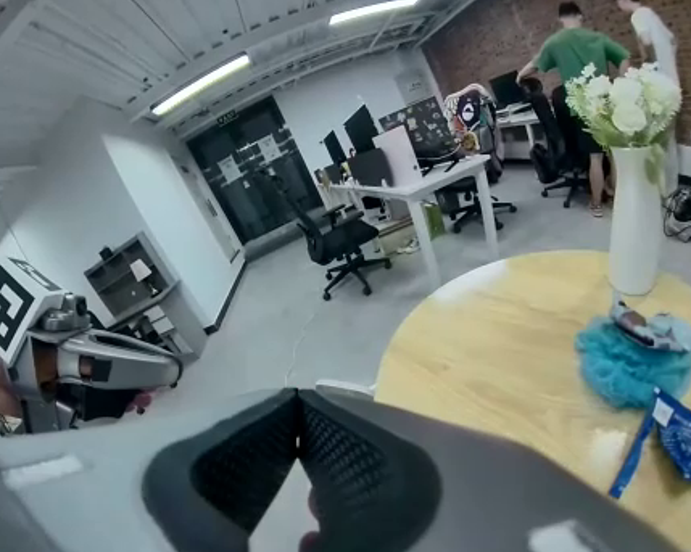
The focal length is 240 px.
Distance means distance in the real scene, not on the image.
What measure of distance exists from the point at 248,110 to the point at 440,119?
3.90 m

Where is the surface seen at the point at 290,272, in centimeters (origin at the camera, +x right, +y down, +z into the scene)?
(-68.1, -4.0, 298.3)

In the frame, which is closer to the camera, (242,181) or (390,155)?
(390,155)

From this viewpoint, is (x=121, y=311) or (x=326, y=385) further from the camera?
(x=121, y=311)

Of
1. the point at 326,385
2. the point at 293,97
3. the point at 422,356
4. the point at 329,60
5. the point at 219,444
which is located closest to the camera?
the point at 219,444

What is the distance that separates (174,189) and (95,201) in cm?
111.9

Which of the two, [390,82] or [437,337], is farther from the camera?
[390,82]

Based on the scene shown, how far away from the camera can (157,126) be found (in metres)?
2.43

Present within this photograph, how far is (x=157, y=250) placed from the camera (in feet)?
6.13

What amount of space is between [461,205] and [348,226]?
5.291ft

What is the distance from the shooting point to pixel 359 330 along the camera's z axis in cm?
162.8

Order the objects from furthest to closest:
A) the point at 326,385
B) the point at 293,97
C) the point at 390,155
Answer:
1. the point at 293,97
2. the point at 390,155
3. the point at 326,385

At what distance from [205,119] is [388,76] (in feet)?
11.14

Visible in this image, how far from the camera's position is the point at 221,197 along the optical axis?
4003 mm

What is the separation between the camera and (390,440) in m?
0.07

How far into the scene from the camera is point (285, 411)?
9.2 centimetres

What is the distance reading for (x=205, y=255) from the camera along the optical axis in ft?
8.95

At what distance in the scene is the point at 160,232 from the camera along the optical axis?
193.4 centimetres

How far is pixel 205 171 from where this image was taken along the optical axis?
12.343 ft

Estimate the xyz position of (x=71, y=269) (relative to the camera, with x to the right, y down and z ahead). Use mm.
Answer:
(-2869, -56, 1588)

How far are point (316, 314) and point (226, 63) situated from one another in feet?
8.49

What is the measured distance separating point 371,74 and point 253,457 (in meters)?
5.26

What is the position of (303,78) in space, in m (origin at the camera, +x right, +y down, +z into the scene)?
(-0.593, -3.494, 3.520)
